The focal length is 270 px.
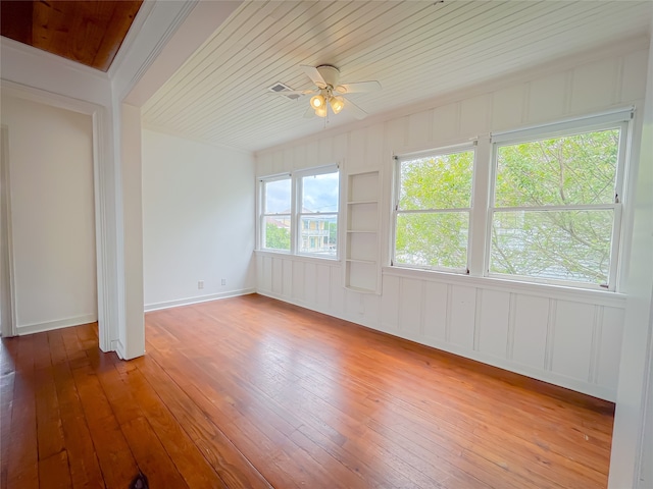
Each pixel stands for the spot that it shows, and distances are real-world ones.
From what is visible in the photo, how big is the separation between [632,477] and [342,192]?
3.56 meters

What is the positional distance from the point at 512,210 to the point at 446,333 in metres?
1.44

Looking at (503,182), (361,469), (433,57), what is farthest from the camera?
(503,182)

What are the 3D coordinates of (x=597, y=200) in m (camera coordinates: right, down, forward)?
(2.21, -0.36, 2.21)

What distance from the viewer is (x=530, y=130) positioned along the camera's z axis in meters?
2.48

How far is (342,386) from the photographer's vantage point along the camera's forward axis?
2285 millimetres

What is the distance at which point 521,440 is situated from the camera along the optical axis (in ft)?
5.71

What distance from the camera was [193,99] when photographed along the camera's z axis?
3.07m

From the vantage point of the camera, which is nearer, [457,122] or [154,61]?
[154,61]

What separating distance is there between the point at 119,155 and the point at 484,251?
3620 mm

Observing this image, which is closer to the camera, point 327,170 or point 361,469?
point 361,469

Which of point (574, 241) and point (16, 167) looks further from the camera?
point (16, 167)

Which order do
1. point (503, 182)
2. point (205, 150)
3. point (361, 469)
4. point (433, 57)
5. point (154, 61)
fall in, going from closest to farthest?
1. point (361, 469)
2. point (154, 61)
3. point (433, 57)
4. point (503, 182)
5. point (205, 150)

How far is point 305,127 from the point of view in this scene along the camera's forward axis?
3.92 m

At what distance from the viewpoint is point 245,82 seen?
267 cm

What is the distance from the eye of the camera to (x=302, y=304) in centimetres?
455

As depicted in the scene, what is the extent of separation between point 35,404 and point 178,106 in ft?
10.3

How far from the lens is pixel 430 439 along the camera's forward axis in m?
1.73

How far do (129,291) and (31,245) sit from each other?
175 cm

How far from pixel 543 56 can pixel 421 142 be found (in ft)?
3.86

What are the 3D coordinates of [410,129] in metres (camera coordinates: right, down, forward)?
(0.99, -1.35, 3.20)

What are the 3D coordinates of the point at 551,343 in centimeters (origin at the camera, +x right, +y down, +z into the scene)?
(199, 88, 240)

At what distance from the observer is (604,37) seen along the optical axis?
1.98m
